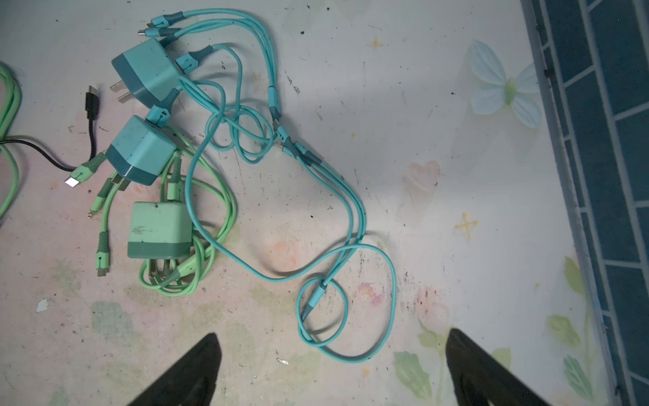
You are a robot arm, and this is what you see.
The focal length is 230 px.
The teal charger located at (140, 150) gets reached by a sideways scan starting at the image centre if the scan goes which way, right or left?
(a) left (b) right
(a)

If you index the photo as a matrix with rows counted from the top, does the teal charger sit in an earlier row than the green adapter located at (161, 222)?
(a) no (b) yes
(b)

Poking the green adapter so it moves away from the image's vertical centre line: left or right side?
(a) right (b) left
(a)

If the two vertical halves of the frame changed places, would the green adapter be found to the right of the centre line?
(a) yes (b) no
(a)

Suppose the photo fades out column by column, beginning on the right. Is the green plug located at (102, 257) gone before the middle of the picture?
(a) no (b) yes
(a)

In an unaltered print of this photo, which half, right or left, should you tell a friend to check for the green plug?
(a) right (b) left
(b)

